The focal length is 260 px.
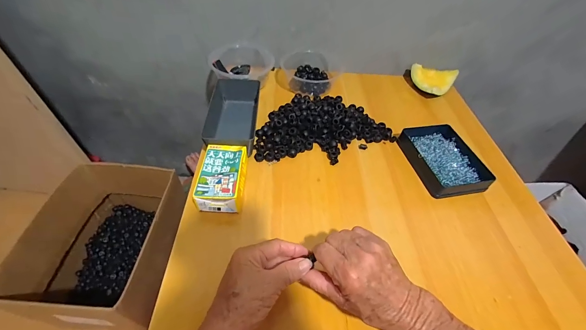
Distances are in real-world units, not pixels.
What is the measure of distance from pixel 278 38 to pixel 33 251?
0.774 m

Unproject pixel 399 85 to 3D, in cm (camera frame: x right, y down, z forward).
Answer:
(27.4, -20.6, 67.5)

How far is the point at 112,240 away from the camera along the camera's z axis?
82.7cm

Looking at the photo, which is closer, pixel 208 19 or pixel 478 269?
pixel 478 269

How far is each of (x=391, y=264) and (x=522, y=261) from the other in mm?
261

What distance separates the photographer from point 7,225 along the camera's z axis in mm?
922

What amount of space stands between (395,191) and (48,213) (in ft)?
2.725

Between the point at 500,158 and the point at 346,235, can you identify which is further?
the point at 500,158

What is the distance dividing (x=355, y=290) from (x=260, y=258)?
102mm

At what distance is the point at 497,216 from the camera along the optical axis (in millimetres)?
434

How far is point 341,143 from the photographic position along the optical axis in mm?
514

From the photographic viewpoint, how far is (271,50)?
0.650 m

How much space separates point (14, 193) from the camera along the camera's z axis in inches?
37.23

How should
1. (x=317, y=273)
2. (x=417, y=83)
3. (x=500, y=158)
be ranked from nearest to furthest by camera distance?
(x=317, y=273)
(x=500, y=158)
(x=417, y=83)

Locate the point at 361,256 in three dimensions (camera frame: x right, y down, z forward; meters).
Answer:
(0.069, 0.093, 0.265)

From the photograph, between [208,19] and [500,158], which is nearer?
[500,158]

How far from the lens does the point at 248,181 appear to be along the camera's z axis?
1.460ft

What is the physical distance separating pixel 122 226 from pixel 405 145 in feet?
2.912

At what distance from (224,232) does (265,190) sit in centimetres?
9.4

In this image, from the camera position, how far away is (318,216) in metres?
0.408

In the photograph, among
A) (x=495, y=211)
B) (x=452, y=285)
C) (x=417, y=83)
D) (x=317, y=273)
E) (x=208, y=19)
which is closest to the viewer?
(x=317, y=273)

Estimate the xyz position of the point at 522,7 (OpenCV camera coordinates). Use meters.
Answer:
(0.546, -0.375, 0.623)

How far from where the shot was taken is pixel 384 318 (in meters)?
0.260
